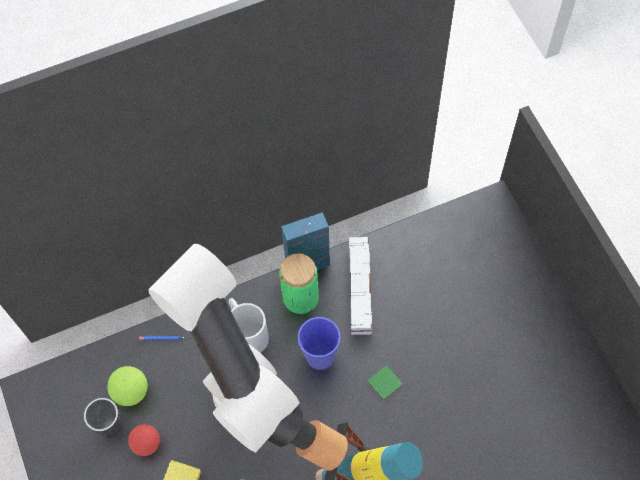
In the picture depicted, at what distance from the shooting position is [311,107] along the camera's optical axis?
232.7 cm

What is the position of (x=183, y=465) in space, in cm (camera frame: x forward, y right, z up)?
(198.6, -26.6, -43.9)

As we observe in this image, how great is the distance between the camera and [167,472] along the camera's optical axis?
1.981 m

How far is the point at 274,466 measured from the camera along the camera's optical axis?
6.588 feet

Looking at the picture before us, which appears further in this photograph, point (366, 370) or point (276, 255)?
point (276, 255)

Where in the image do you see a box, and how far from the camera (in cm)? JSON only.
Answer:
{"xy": [360, 286], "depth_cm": 212.5}

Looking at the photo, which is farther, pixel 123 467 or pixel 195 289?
pixel 123 467

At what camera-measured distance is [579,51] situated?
3145 mm

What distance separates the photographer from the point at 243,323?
6.990ft

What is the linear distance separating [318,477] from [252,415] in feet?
0.961

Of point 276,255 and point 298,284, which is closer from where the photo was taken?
point 298,284

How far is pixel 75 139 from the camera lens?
2067 mm

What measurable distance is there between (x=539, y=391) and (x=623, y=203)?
40.95 inches

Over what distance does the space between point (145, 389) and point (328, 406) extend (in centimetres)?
36.8

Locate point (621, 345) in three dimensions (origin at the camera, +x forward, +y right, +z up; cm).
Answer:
(198.7, 58.7, -20.5)

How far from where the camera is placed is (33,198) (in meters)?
2.187

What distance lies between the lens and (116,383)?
2015 millimetres

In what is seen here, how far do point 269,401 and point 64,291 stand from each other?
113.0 centimetres
